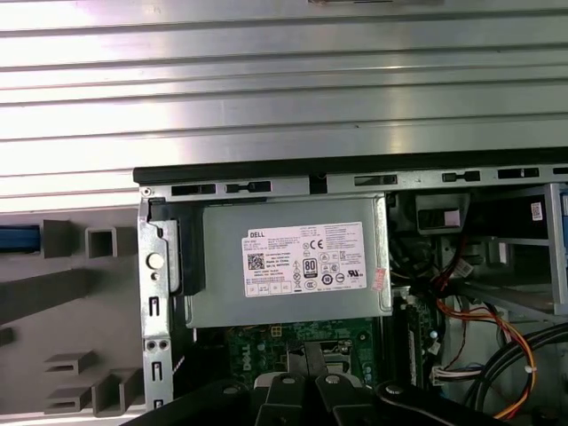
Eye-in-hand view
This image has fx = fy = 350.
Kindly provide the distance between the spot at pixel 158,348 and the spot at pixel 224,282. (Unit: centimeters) 5.3
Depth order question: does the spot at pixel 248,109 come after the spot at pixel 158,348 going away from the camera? yes
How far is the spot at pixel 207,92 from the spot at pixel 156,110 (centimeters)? 5.9
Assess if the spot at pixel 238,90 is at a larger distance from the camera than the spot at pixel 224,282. yes
